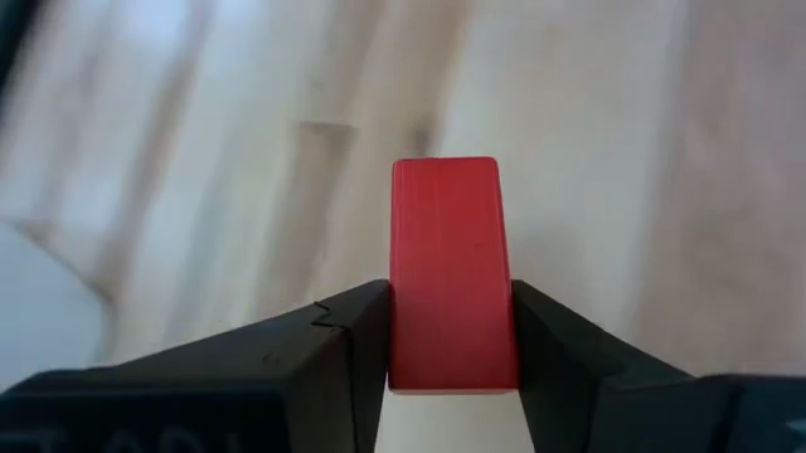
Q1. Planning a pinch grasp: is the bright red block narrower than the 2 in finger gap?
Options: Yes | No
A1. Yes

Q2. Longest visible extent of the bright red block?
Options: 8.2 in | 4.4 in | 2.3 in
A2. 2.3 in

